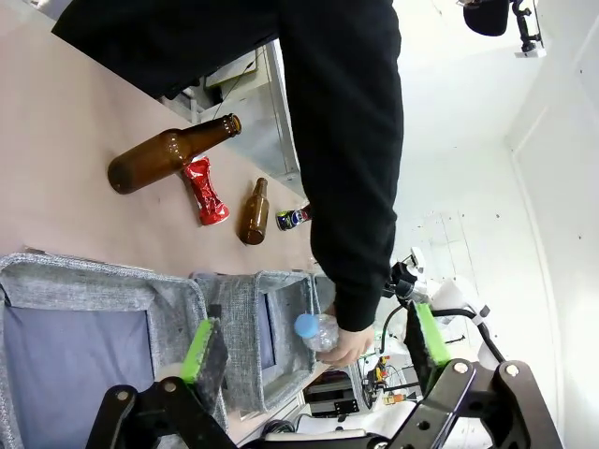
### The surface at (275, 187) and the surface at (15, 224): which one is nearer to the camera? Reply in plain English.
The surface at (15, 224).

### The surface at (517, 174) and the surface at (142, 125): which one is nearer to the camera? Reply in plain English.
The surface at (142, 125).

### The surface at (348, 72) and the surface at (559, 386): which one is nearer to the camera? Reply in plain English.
The surface at (348, 72).

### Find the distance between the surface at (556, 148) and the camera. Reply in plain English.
Its depth is about 222.6 cm.

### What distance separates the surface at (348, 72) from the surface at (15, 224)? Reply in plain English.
approx 38.5 cm

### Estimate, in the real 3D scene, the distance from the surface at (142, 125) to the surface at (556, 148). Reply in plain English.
They're about 301.9 cm apart.

